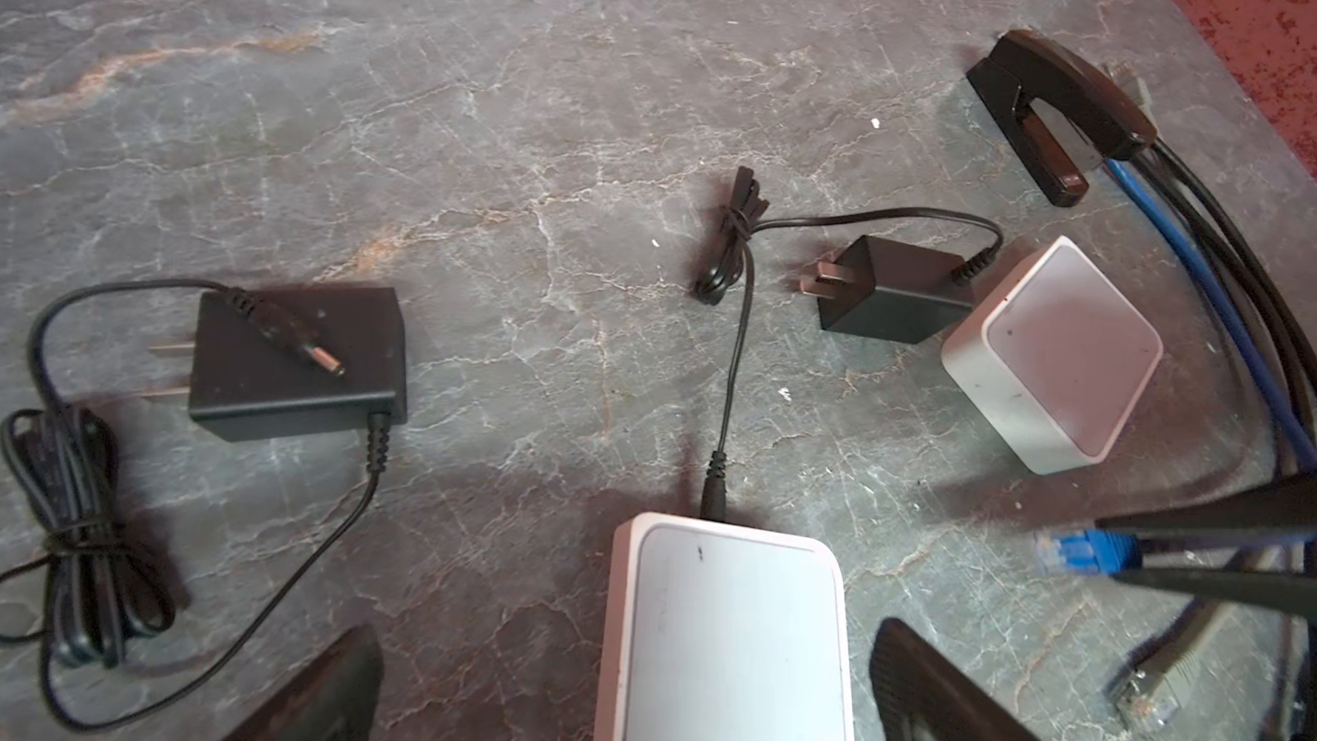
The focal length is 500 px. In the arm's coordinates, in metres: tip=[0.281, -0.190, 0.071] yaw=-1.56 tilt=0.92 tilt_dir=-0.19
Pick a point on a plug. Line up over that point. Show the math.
Plug: pixel (889, 293)
Where the gripper would land: (566, 639)
Gap right in the picture ≈ 0.116 m
Gap up in the picture ≈ 0.110 m
Picture right, in the arm's axes = (cos(yaw), sin(yaw)) = (cos(-1.56), sin(-1.56)) = (0.011, -1.000)
Picture up, in the arm's axes = (-sin(yaw), cos(yaw)) = (1.000, 0.011)
Move = gap right * picture right + gap up * picture up = 0.116 * (0.011, -1.000) + 0.110 * (1.000, 0.011) = (0.111, -0.115) m
New position = tip + move = (0.281, -0.190) + (0.111, -0.115) = (0.392, -0.305) m
Distance to move = sqrt(0.111^2 + (-0.115)^2) = 0.160 m
Lined up already (within 0.02 m)? 0.160 >= 0.02, so no
